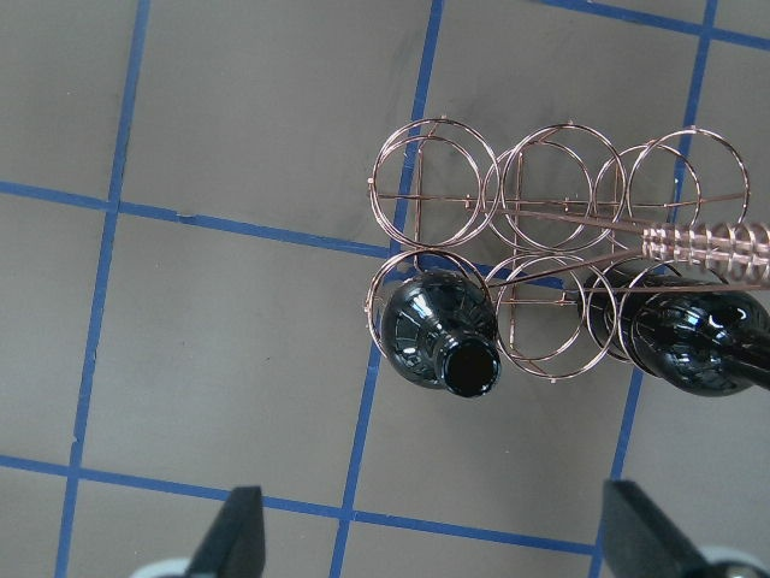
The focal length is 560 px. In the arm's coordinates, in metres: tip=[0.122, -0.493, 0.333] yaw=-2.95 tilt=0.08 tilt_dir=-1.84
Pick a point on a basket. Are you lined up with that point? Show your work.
Basket: at (710, 239)
Going straight down, the gripper lands at: (399, 379)
Gap right in the image: about 0.091 m
Gap up in the image: about 0.073 m
Image right, in the arm's axes = (cos(yaw), sin(yaw)) = (cos(-2.95), sin(-2.95)) = (-0.982, -0.190)
Image up, in the arm's axes = (-sin(yaw), cos(yaw)) = (0.190, -0.982)
Move = gap right * image right + gap up * image up = 0.091 * (-0.982, -0.190) + 0.073 * (0.190, -0.982) = (-0.075, -0.089) m
Goal = tip + move = (0.122, -0.493) + (-0.075, -0.089) = (0.047, -0.582) m
Length of the move = sqrt((-0.075)^2 + (-0.089)^2) = 0.116 m
Lined up (within 0.02 m)? 0.116 >= 0.02, so no
